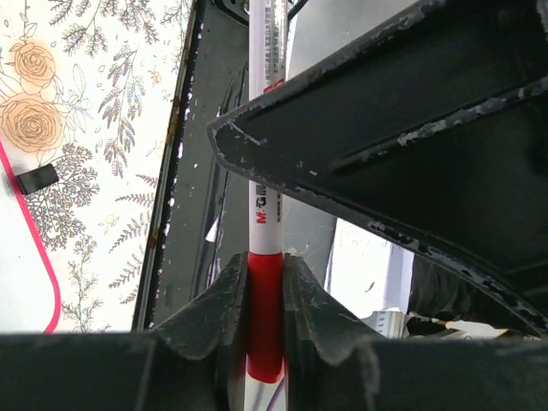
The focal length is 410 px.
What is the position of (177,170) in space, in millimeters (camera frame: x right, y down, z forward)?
(-89, -33, 384)

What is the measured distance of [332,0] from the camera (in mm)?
541

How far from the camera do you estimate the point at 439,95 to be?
0.092m

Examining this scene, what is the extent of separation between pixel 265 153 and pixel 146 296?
0.300 metres

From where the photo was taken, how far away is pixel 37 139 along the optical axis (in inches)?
11.54

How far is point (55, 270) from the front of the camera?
12.16 inches

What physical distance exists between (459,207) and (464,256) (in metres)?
0.012

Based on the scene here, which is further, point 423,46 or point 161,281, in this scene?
point 161,281

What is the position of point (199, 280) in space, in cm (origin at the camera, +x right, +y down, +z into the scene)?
(-7.5, 7.5, 41.4)

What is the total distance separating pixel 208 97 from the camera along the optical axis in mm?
403

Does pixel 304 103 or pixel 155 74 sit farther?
pixel 155 74

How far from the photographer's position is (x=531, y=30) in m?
0.080

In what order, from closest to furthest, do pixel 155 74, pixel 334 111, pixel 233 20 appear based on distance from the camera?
pixel 334 111 < pixel 155 74 < pixel 233 20

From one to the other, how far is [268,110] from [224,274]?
0.047 m

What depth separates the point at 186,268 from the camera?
0.400 meters

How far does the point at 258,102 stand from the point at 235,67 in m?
0.340

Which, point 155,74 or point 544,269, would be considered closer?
point 544,269

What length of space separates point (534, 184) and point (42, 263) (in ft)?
0.934

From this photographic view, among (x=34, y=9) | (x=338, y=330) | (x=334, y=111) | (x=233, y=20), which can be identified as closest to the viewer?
(x=338, y=330)

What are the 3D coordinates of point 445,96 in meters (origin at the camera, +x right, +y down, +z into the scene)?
(0.038, -0.024, 0.091)

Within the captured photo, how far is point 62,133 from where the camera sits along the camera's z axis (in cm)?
30.5

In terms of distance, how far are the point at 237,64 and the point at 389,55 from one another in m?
0.356

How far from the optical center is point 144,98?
1.156 ft
